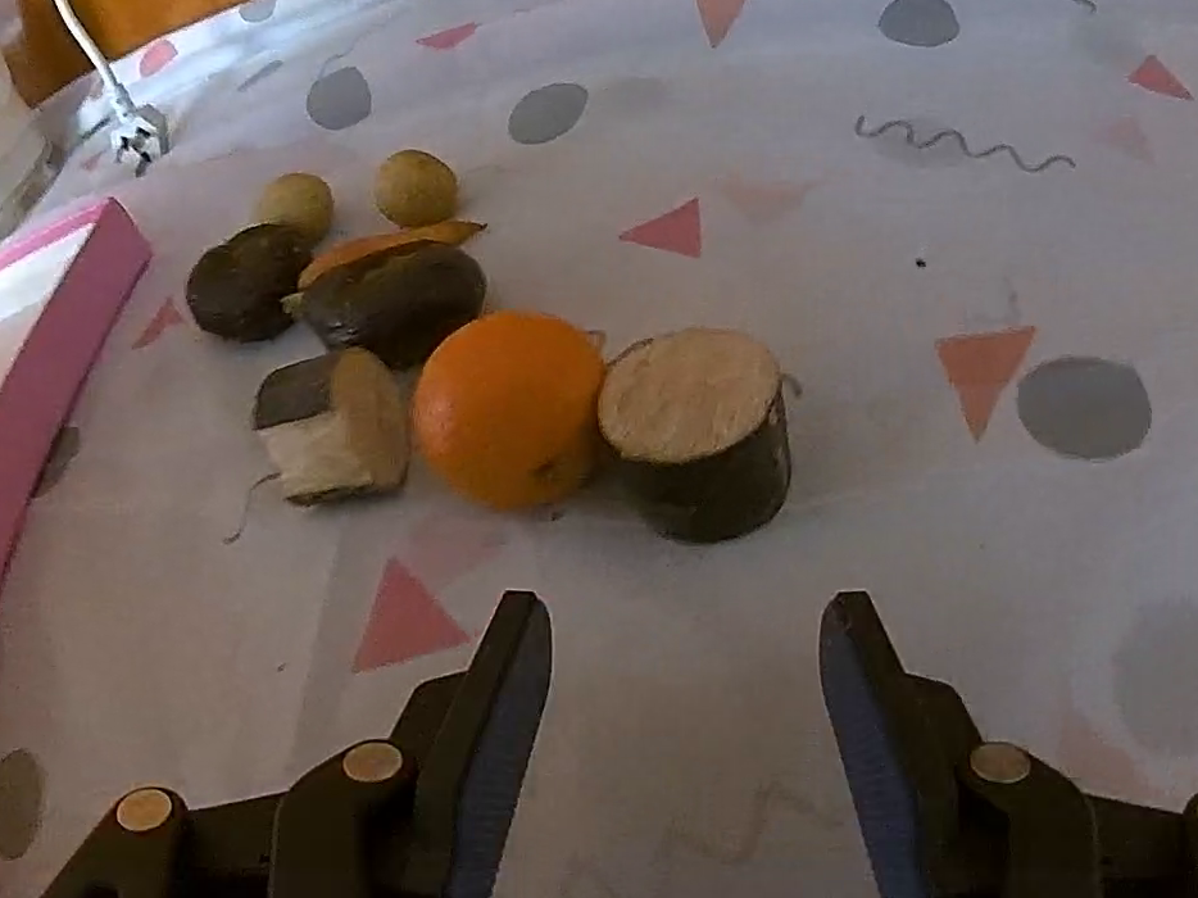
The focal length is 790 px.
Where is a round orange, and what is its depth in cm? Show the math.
Location: (504, 399)
Edges: (496, 508), (515, 310)
Size in pixels = √((515 - 496)² + (508 - 310)²) = 199 px
Physical size ≈ 4.0 cm
Depth = focal length · physical size / size in pixels = 790 · 4.0 / 199 = 15.9 cm
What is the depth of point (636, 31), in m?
0.27
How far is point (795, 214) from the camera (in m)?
0.21
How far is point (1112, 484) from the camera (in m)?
0.14
